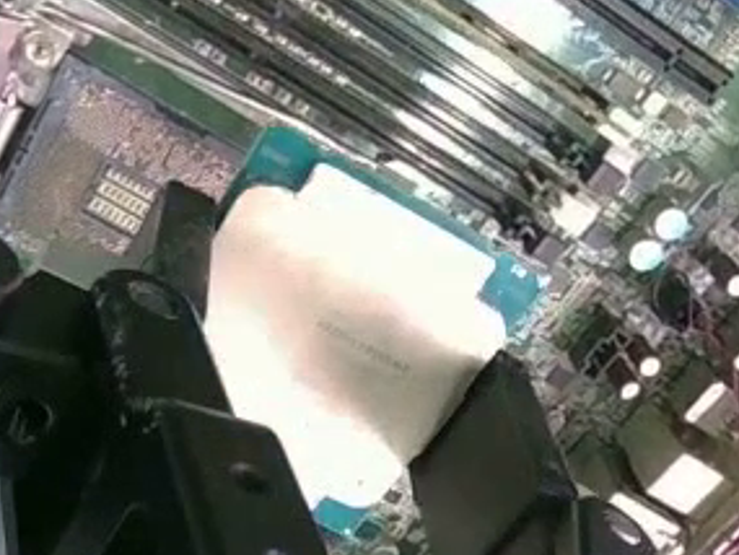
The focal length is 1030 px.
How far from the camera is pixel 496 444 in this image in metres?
0.138

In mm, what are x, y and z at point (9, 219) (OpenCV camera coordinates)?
(-88, -14, 245)

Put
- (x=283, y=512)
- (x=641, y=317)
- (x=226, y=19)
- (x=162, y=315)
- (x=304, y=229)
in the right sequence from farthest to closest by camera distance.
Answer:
(x=641, y=317) > (x=226, y=19) > (x=304, y=229) > (x=162, y=315) > (x=283, y=512)

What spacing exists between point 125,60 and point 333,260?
118mm

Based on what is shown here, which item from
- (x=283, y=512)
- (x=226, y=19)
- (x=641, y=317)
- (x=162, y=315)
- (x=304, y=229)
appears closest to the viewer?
(x=283, y=512)

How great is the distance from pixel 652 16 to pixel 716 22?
0.018 m

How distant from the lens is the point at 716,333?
0.278 meters

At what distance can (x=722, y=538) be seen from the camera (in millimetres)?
262

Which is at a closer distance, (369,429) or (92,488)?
(92,488)

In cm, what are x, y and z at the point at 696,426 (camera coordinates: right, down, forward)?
(8.4, 3.9, 27.3)

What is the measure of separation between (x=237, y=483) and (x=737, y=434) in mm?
219

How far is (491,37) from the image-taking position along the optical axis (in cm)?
24.2

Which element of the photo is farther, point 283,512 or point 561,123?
point 561,123

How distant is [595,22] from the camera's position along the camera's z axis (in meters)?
0.243

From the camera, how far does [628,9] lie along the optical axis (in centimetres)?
23.6

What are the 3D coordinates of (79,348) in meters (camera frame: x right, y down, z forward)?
(-0.031, 0.008, 0.107)

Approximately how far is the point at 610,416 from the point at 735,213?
0.062 metres

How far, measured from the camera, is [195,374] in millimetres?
101

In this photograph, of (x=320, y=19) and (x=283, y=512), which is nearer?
(x=283, y=512)

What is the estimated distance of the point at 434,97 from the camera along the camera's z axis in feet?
0.807

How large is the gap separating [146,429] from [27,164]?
170 mm

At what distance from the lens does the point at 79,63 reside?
0.232 m
